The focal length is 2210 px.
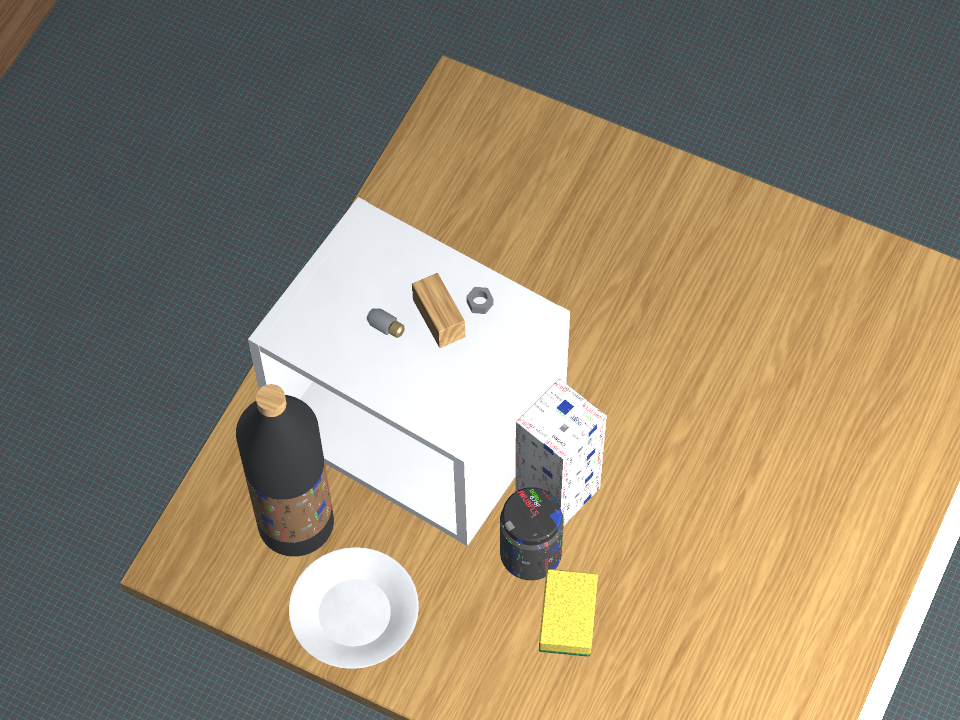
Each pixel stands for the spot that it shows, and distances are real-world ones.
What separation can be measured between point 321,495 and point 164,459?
0.878 meters

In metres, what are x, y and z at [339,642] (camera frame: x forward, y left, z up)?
(2.465, 0.157, -0.315)

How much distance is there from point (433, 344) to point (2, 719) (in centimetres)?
104.7

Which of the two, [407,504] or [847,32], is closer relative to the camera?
[407,504]

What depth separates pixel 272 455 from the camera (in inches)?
90.75

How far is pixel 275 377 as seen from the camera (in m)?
2.492

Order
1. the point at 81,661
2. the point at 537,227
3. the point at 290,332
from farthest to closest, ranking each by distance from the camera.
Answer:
the point at 81,661 → the point at 537,227 → the point at 290,332

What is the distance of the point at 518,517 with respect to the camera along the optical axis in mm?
2418

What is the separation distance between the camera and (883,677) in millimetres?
2072

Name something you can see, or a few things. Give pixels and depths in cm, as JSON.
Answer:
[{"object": "nut", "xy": [476, 294], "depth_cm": 241.7}, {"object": "bottle", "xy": [285, 472], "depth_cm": 232.5}]

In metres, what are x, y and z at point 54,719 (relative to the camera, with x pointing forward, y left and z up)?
(3.068, 0.591, -0.499)

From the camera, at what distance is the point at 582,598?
2.459m

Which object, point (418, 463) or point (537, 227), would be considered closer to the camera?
point (418, 463)

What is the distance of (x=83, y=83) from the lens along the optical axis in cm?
357.9

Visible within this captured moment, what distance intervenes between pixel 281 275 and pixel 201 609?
3.290 ft

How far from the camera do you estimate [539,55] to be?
359.6 cm

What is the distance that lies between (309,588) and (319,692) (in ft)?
2.075

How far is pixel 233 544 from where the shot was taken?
2.527 meters
